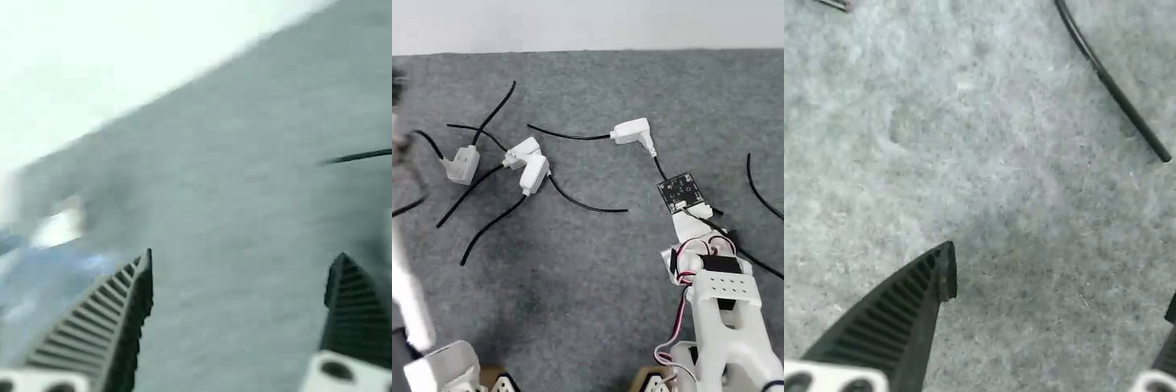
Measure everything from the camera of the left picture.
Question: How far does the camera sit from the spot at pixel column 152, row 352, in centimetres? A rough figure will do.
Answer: 29

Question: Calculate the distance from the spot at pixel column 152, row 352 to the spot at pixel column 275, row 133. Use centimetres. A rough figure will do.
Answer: 20

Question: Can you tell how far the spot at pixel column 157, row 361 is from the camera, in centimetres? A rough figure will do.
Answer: 28

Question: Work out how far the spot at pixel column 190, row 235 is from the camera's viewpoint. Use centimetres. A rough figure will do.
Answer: 31

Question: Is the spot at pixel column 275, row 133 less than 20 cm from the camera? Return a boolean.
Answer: false

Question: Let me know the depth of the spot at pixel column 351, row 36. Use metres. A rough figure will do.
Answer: 0.30

